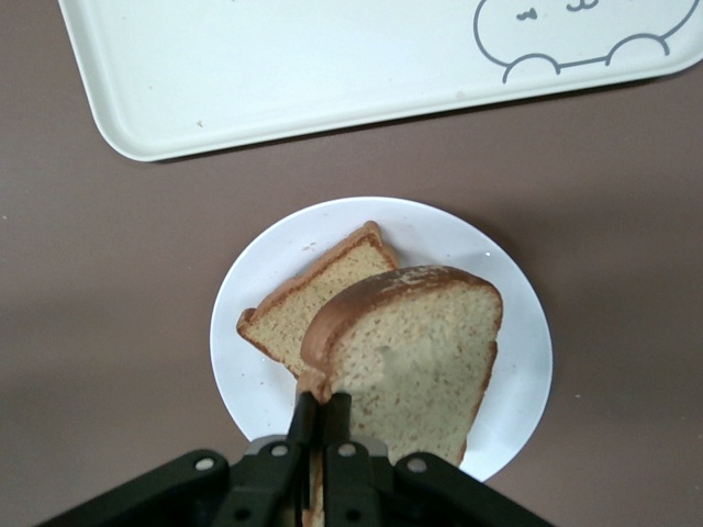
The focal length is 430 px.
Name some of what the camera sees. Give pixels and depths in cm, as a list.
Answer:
- plate (516, 328): 26.1 cm

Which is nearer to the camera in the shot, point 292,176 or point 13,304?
point 292,176

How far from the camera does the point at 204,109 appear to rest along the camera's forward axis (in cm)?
28.2

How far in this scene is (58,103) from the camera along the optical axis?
298mm

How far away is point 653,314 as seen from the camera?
10.76 inches

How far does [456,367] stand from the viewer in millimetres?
181

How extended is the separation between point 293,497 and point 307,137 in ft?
0.727

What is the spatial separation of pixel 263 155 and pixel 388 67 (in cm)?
9.8

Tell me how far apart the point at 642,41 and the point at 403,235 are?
16.8 cm

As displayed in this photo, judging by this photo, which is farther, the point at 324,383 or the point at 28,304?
the point at 28,304

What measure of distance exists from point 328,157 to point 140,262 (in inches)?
6.60

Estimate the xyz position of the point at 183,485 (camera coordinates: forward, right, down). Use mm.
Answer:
(101, -41, 53)

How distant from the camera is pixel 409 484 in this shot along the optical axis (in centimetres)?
10.4

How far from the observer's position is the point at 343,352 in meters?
0.150

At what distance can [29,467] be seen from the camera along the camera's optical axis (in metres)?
0.401

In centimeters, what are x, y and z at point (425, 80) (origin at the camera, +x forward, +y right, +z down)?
(25.5, 4.3, -11.1)

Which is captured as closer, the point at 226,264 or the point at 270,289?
the point at 270,289

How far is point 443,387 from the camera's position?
17.8cm
